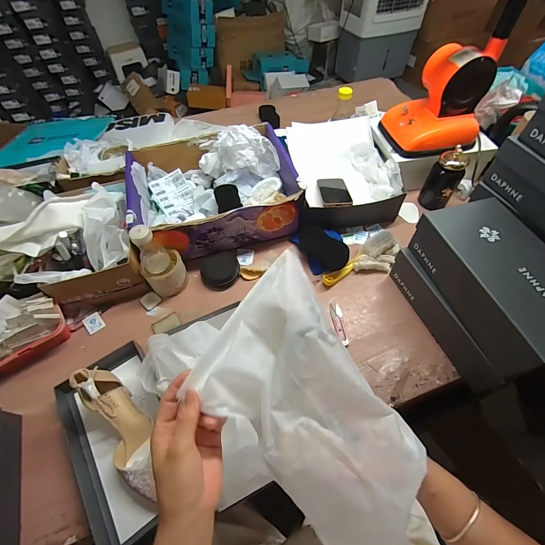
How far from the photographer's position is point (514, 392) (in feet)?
3.371

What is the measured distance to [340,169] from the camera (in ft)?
2.729

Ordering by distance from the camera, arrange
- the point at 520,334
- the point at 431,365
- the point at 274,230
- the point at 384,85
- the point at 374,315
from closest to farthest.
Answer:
the point at 520,334 → the point at 431,365 → the point at 374,315 → the point at 274,230 → the point at 384,85

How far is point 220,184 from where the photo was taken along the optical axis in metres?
0.783

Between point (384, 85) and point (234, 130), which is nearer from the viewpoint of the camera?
point (234, 130)

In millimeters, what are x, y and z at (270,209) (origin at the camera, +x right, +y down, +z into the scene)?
(-4, -149, 691)

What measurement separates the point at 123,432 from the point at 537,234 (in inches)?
32.47

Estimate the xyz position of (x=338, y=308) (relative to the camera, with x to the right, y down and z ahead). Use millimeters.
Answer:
(149, 83, 670)

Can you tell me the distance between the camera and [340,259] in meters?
0.709

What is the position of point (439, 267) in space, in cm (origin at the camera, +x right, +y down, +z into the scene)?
(31.9, -1.0, 56.2)

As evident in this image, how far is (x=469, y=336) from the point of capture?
0.529 m

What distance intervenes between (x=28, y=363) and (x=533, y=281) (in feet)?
3.153

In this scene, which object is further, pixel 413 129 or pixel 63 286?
pixel 413 129

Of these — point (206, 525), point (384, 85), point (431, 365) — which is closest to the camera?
point (206, 525)

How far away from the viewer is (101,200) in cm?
66.3

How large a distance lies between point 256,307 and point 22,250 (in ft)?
1.921

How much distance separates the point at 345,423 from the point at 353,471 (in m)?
0.045

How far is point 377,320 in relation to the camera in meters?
0.659

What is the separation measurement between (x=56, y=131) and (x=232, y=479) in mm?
1297

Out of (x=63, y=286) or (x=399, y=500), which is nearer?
(x=399, y=500)

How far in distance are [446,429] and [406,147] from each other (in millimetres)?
873

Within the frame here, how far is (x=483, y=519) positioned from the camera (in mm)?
306

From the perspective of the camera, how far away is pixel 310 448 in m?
0.314
